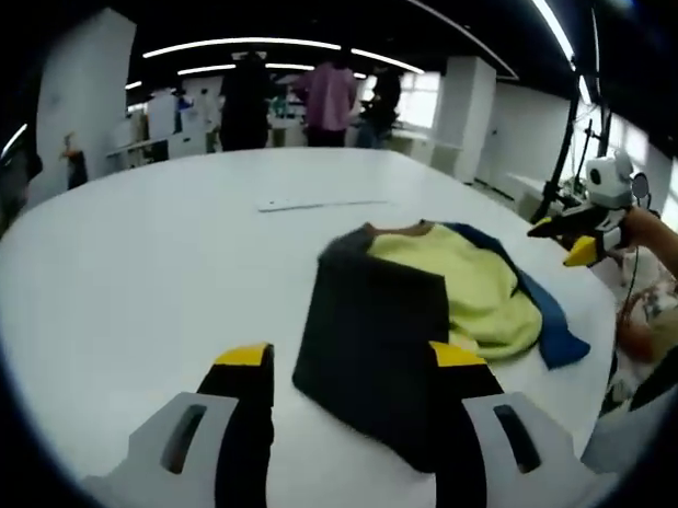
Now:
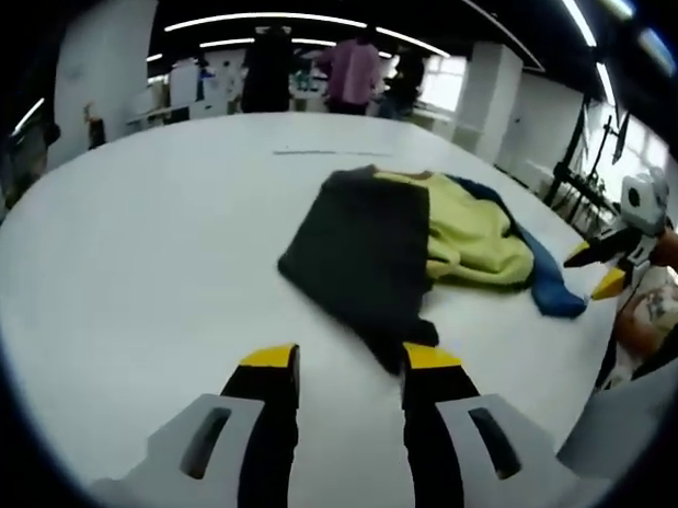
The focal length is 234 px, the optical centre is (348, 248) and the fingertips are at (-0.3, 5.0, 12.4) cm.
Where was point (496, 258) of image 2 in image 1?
[508, 330]
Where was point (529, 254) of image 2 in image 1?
[538, 315]
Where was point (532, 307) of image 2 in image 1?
[540, 363]
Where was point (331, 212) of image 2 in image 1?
[335, 303]
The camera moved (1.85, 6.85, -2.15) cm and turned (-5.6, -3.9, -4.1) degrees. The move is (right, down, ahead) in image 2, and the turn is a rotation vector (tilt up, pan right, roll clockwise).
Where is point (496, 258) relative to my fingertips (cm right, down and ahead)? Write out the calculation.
Match in image 1: (508, 330)
Lens distortion: too large to triangulate
Depth by eye ≈ 20.6 cm
Right of the camera ≈ 15.4 cm
Down from the camera ≈ 1.1 cm
From the fingertips = (right, down, depth) - fingertips = (15.4, 1.1, 20.6) - (-0.3, 5.0, 12.4) = (15.7, -3.9, 8.2) cm
Between the fingers? no
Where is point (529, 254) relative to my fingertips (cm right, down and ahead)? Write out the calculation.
Match in image 1: (538, 315)
Lens distortion: too large to triangulate
Depth by eye ≈ 21.2 cm
Right of the camera ≈ 21.2 cm
Down from the camera ≈ 0.7 cm
From the fingertips = (right, down, depth) - fingertips = (21.2, 0.7, 21.2) - (-0.3, 5.0, 12.4) = (21.5, -4.3, 8.8) cm
Between the fingers? no
